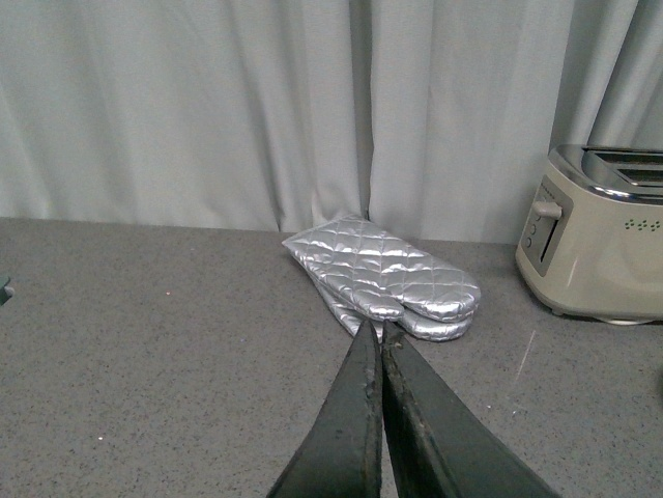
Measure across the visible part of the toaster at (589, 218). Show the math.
Actual size ≈ 21.3 cm
Edges: (589, 147), (589, 315)
Size in pixels = 315 − 147 = 168 px
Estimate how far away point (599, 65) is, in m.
0.533
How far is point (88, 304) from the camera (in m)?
0.528
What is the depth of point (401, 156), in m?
0.604
